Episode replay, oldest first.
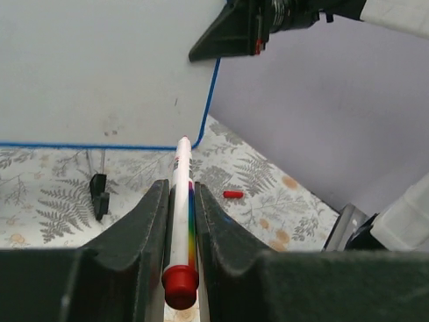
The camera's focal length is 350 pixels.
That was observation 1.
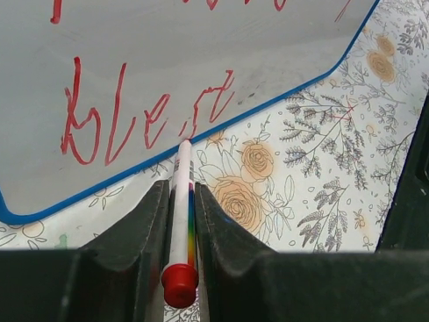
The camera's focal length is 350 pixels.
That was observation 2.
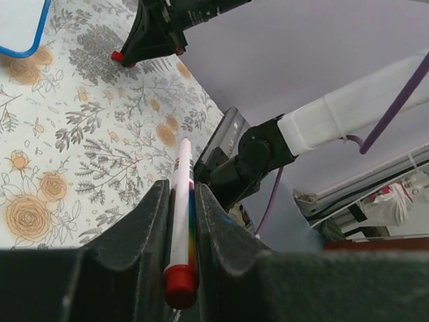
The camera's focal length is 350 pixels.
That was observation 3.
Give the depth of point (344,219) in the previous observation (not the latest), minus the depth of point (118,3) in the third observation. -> -33.2 centimetres.
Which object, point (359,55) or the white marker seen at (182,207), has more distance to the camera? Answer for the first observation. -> Point (359,55).
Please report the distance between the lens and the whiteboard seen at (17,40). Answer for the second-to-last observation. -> Approximately 9.4 centimetres.
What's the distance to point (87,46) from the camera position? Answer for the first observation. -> Approximately 34.7 centimetres.
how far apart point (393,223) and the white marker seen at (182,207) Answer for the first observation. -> Approximately 43.5 centimetres.
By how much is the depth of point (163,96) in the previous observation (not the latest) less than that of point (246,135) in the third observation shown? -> 30.2 centimetres.
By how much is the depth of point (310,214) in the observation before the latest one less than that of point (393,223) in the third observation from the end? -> 22.3 centimetres.
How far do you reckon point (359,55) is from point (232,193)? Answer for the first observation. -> Approximately 37.7 centimetres.
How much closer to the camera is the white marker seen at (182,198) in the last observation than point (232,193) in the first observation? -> 52.0 centimetres.
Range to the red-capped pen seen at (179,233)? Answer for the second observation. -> Approximately 10.7 centimetres.
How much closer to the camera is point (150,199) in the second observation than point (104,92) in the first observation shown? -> 26.3 centimetres.
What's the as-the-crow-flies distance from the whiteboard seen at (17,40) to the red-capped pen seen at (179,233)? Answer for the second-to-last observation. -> Approximately 7.5 centimetres.
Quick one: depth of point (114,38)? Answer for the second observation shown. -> Approximately 11.9 centimetres.
